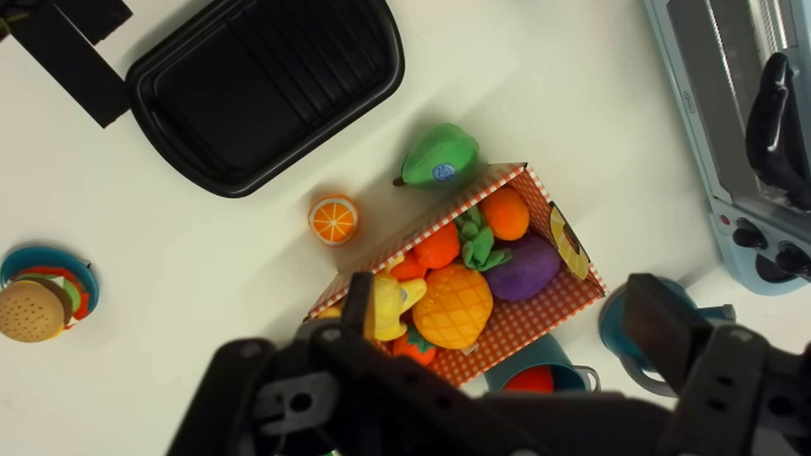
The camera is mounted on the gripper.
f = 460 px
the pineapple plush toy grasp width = 7.4 cm
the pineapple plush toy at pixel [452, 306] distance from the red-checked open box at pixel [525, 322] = 8.9 cm
